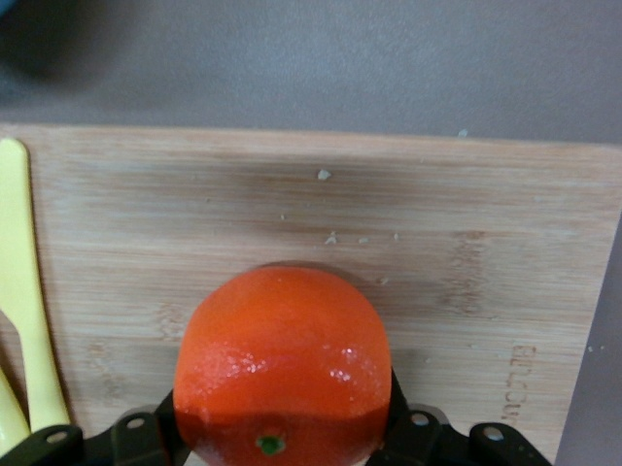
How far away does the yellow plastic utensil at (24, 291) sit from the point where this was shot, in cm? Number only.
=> 15.8
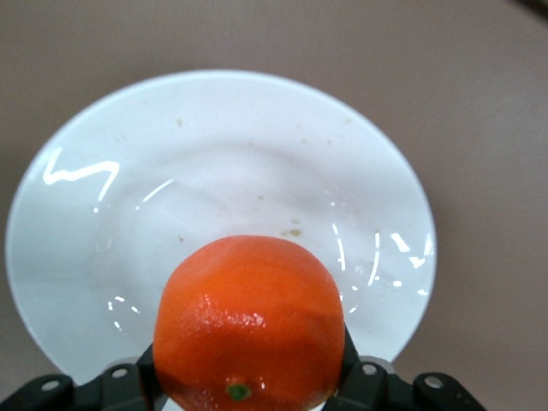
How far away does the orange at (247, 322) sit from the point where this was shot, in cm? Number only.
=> 11.6
